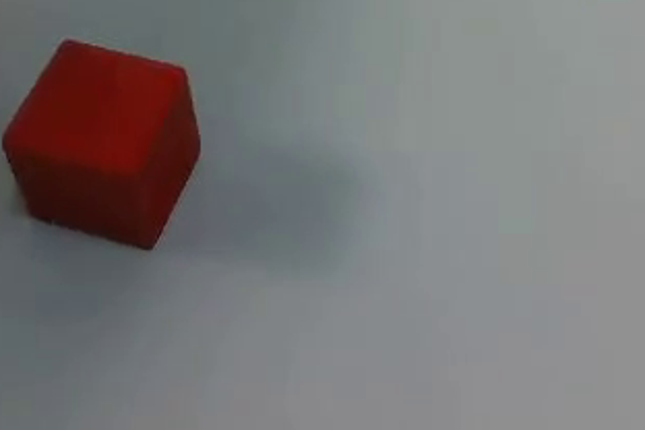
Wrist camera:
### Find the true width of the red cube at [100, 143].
6.9cm

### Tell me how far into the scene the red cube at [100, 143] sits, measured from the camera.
42.7cm

